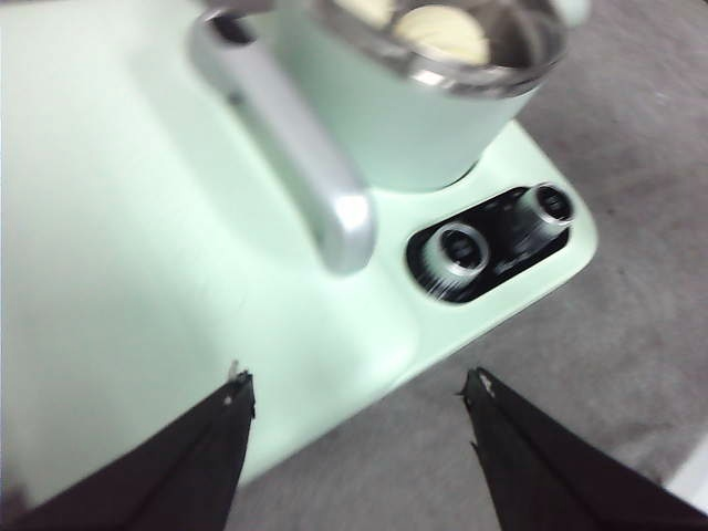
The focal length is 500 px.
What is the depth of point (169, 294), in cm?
20.4
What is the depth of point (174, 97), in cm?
25.1
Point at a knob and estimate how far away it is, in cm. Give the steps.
Pixel: (456, 253)
Endpoints: (449, 222), (462, 286)
Apparent size = √((462 − 449)² + (286 − 222)²) = 65 px
True size ≈ 3.8 cm
Distance = focal length × true size ÷ apparent size = 500 × 3.8 ÷ 65 = 29.2 cm
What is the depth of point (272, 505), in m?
0.260
